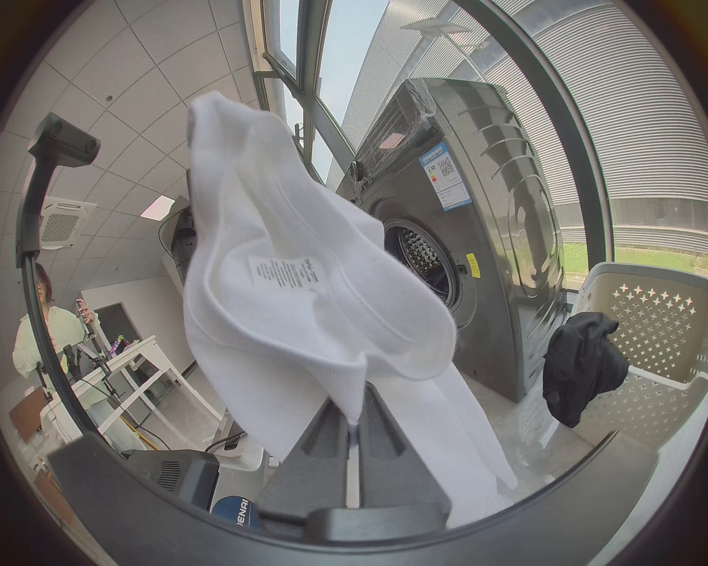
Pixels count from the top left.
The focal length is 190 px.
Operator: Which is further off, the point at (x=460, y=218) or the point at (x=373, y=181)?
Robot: The point at (x=373, y=181).
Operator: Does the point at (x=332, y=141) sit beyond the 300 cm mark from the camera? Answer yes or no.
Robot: No.
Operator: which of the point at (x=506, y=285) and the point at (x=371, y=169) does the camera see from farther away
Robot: The point at (x=371, y=169).
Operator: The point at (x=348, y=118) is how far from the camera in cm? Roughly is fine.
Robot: 120 cm.
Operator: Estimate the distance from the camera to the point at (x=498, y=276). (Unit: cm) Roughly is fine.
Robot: 30 cm.
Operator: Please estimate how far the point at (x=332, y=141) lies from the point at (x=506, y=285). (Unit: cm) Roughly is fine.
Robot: 176 cm.
